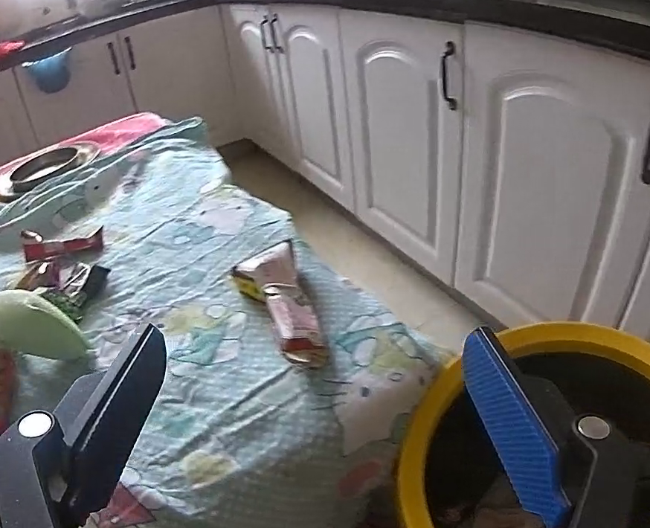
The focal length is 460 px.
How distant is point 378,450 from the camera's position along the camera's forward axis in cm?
29.6

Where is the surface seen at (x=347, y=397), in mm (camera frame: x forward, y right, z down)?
(297, 15, 90)

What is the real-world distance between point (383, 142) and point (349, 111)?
0.145 m

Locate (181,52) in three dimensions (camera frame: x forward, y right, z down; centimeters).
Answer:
(154.8, -55.2, -79.9)

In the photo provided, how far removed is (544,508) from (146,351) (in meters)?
0.091

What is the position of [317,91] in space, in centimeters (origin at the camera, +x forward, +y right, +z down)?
(121.3, -2.1, -48.0)

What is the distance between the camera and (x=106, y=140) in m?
0.744

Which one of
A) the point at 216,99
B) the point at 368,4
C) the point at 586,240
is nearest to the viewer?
the point at 586,240

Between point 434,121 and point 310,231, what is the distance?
2.212 ft

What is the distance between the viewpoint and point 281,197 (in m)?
1.629

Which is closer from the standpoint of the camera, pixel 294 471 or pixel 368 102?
pixel 294 471

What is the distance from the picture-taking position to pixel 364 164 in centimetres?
115.1

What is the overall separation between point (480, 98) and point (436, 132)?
15.0cm

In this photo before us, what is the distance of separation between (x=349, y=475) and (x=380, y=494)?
0.155 ft

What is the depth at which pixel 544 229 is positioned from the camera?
0.721 meters

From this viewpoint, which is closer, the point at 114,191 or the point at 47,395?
the point at 47,395

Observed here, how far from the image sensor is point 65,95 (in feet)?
4.553

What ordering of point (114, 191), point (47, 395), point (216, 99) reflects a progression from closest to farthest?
point (47, 395), point (114, 191), point (216, 99)

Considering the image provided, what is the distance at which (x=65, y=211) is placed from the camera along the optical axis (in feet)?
1.696

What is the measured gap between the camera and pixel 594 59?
1.626 feet

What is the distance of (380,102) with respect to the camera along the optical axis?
3.224 ft

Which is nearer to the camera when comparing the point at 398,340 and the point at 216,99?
the point at 398,340

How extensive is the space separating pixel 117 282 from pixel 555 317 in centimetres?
73.2
